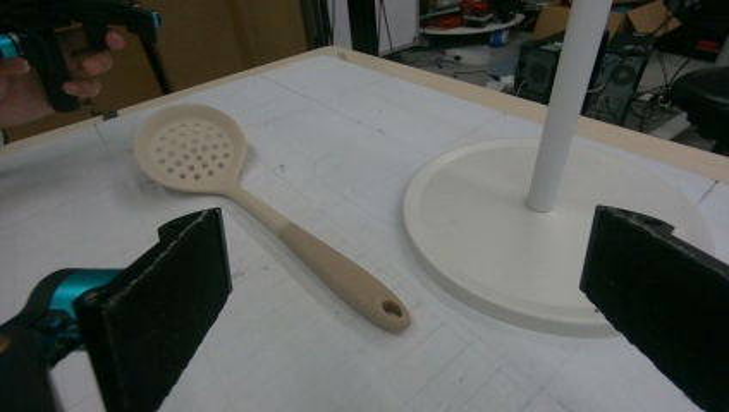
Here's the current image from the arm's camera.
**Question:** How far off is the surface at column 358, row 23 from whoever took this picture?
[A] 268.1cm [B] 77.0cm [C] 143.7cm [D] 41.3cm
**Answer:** [C] 143.7cm

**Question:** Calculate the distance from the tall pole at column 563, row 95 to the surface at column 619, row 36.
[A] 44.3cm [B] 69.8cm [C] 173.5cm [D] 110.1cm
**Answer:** [C] 173.5cm

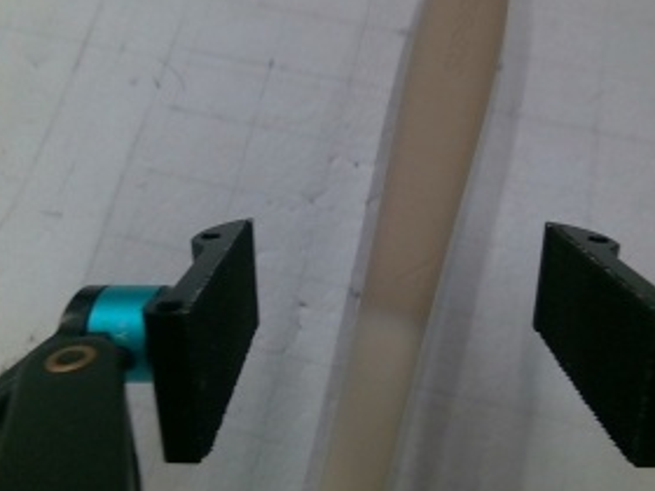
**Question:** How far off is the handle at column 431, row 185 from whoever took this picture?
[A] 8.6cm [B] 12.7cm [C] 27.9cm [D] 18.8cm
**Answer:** [B] 12.7cm

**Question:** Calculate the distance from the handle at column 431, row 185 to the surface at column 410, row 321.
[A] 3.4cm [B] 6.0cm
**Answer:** [A] 3.4cm

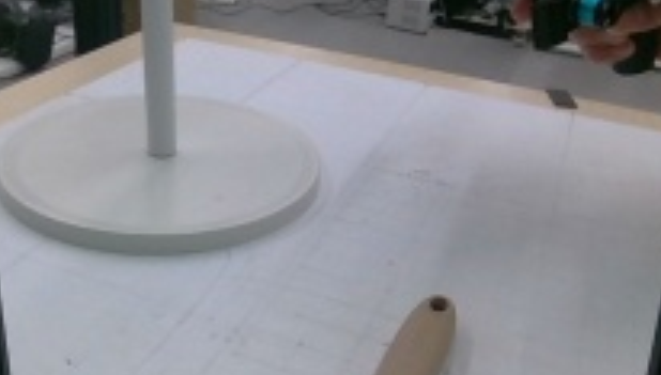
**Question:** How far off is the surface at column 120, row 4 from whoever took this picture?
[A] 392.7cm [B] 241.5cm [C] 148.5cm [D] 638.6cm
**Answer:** [C] 148.5cm

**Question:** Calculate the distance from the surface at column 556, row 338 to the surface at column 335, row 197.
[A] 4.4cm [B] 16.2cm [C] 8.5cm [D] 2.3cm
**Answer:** [B] 16.2cm

